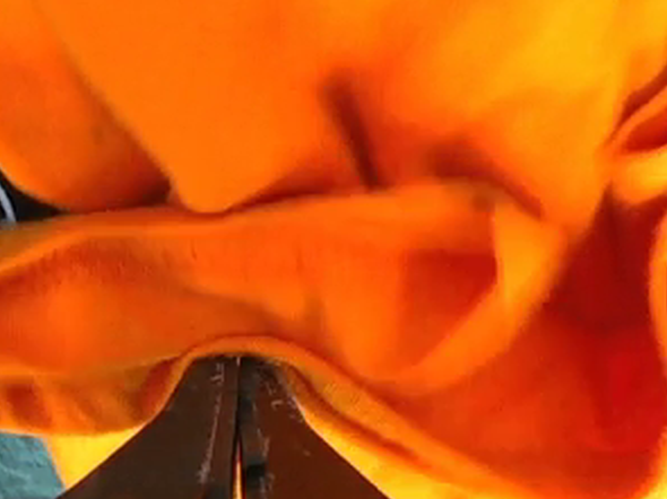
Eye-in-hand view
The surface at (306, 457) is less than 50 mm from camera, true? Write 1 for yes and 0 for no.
0
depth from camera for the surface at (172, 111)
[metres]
Looks like 0.113 m.
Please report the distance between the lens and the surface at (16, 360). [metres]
I'd say 0.128 m.
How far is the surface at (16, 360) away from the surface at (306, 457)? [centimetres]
Straight line: 5.4 cm.
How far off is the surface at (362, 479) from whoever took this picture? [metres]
Roughly 0.092 m from the viewpoint.
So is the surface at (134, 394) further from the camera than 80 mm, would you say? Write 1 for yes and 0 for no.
1
